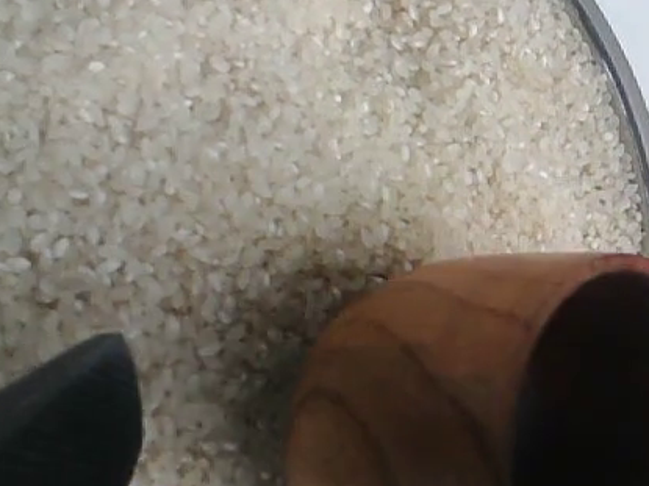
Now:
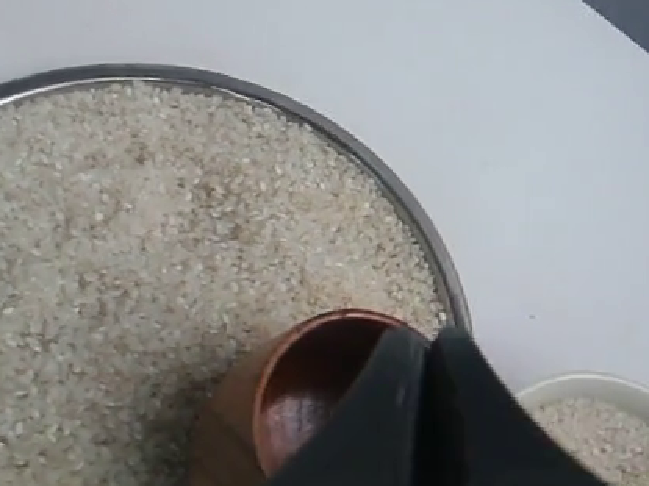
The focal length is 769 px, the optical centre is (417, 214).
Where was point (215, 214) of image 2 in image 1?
[396, 45]
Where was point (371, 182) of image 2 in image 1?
[602, 78]
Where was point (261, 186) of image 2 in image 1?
[471, 30]
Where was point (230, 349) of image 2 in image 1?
[379, 238]
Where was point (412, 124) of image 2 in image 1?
[637, 30]
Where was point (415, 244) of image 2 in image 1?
[632, 183]
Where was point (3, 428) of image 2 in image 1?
[38, 241]
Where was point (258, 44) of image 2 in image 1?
out of view
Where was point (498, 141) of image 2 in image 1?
out of view
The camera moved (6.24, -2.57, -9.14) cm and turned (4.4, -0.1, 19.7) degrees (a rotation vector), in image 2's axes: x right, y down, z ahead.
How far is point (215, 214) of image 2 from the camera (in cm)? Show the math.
Same point in image 1: (396, 45)
Lens distortion: small
Corrected for the turn = (396, 45) rotated by (-4.4, 0.1, -19.7) degrees = (353, 121)
Shift in x = 353 - 215 = 138 px
Pixels from centre = 353 - 417 = -64 px
Depth = (focal length * move right - pixels from centre * move ahead) / shift = (769 * 6.24 - (-64) * (-9.14)) / 138 = (4798.56 - 584.96) / 138 = 4213.6 / 138 = 30.5 cm
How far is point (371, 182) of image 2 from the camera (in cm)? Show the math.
Same point in image 1: (602, 78)
Lens distortion: small
Corrected for the turn = (602, 78) rotated by (-4.4, 0.1, -19.7) degrees = (555, 83)
Shift in x = 555 - 371 = 184 px
Pixels from centre = 555 - 417 = 138 px
Depth = (focal length * move right - pixels from centre * move ahead) / shift = (769 * 6.24 - 138 * (-9.14)) / 184 = (4798.56 - (-1261.32)) / 184 = 6059.88 / 184 = 32.9 cm
